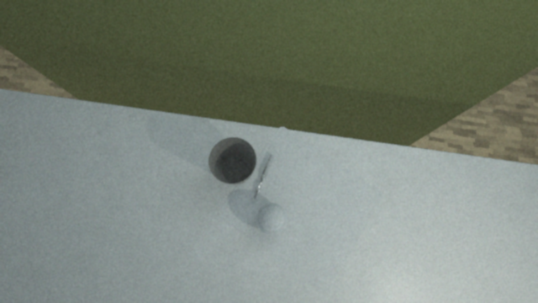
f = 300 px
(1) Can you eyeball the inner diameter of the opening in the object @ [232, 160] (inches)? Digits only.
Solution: 3.8
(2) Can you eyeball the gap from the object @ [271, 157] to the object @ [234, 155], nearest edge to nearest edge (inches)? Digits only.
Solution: 0.8
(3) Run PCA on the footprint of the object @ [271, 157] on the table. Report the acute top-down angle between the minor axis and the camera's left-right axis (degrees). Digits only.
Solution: 23
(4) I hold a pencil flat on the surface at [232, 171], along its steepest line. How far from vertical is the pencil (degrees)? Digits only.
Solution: 90
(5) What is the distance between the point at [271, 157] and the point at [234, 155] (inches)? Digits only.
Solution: 3.3
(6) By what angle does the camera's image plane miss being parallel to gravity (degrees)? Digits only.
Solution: 75
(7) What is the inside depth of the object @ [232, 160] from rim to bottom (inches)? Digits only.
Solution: 3.4
